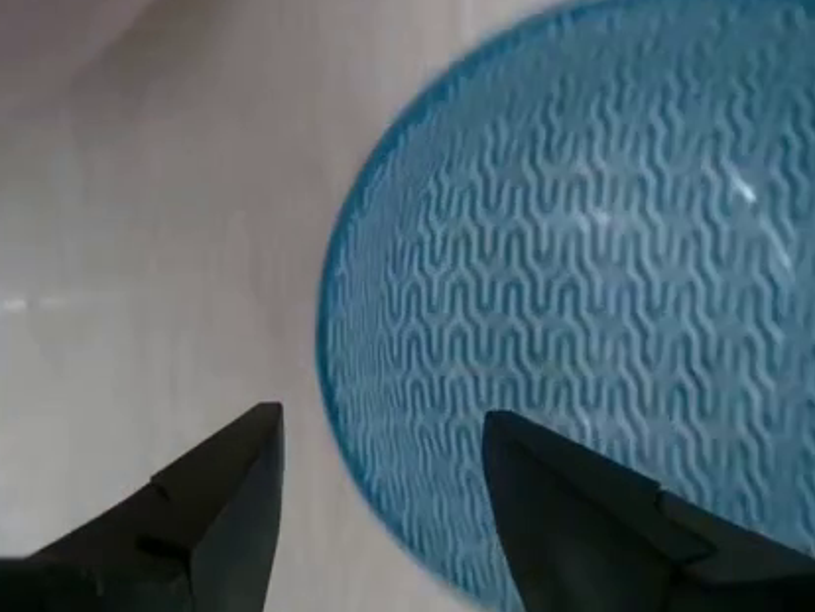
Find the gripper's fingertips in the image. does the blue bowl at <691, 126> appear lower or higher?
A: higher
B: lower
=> A
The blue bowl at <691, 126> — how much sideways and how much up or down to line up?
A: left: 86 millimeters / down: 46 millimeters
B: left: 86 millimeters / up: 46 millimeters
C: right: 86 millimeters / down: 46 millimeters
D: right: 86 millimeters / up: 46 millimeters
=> D
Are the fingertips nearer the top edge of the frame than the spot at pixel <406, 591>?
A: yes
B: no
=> A
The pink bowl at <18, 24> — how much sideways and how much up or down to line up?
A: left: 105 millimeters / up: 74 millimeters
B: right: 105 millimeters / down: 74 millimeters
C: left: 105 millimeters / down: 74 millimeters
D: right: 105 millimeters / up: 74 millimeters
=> A
